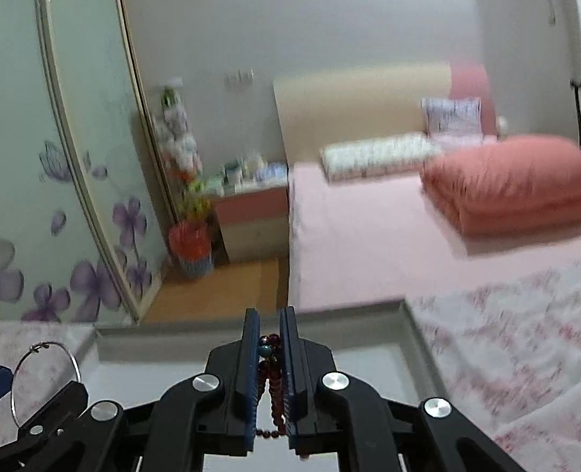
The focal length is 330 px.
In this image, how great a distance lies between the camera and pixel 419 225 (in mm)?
1128

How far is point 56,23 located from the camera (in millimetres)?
1033

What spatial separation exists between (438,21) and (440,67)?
0.341m

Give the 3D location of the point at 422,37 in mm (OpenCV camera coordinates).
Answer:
(880, -1285, 1743)

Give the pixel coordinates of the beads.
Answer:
(273,401)

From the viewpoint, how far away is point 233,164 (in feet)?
6.836

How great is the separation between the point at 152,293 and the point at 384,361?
70.95 inches

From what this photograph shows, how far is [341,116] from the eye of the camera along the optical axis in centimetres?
192.1

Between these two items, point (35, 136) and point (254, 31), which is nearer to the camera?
point (35, 136)

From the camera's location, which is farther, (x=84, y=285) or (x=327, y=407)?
(x=84, y=285)

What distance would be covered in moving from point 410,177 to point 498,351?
1.454 m

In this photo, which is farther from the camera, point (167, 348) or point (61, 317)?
point (61, 317)

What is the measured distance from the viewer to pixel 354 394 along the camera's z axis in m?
0.072

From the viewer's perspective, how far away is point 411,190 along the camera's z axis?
1.425m

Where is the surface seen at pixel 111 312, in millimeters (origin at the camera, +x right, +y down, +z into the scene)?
(-872, 381, 1418)

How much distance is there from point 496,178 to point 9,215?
1.663m

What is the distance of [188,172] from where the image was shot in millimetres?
1959

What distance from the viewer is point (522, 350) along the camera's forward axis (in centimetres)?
22.3
